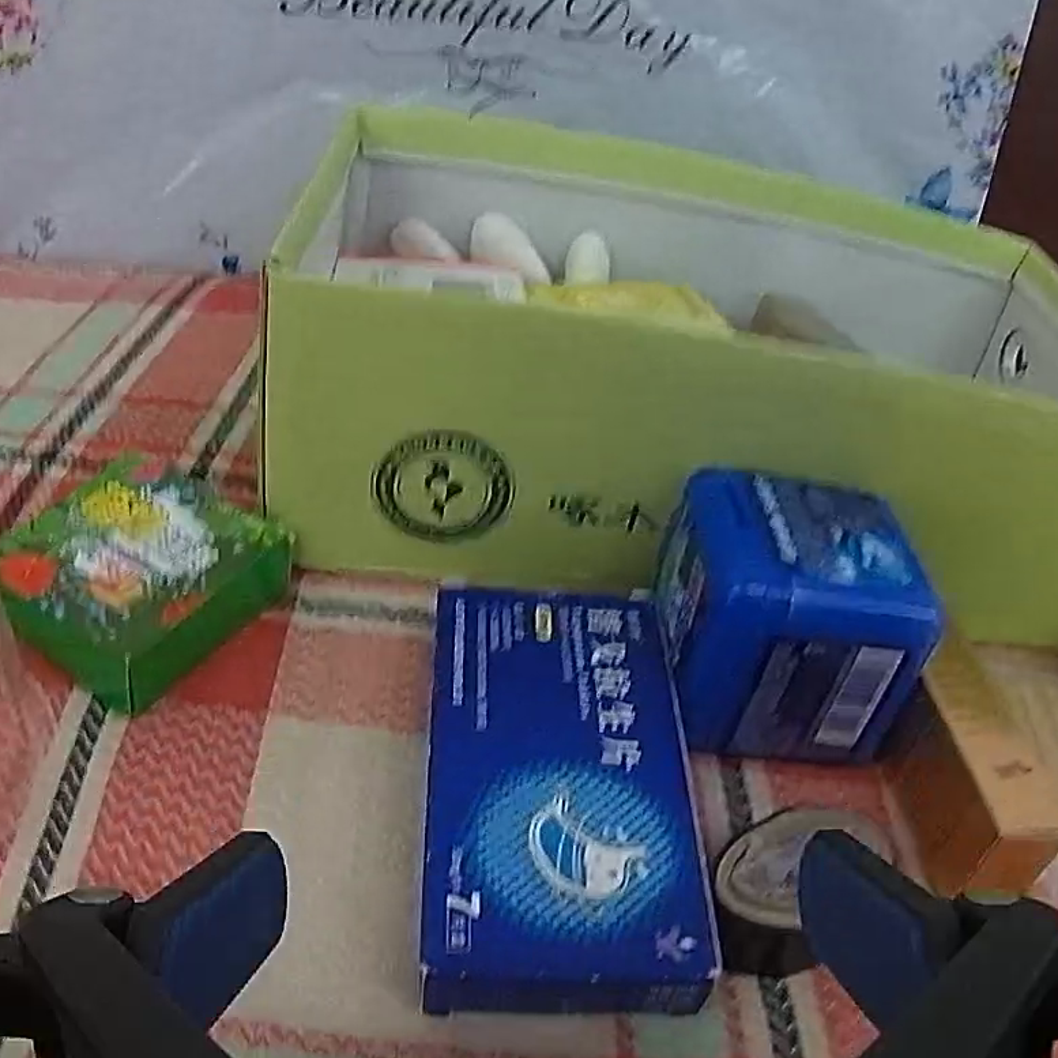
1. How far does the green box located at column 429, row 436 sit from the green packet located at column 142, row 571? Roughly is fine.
Best guess: 79 mm.
